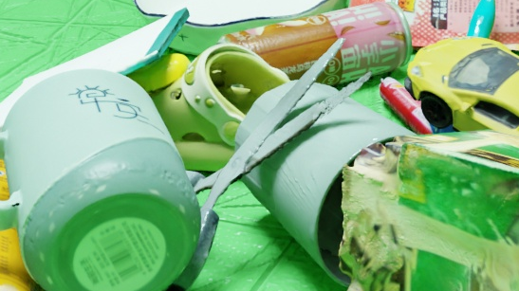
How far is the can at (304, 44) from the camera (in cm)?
67.7
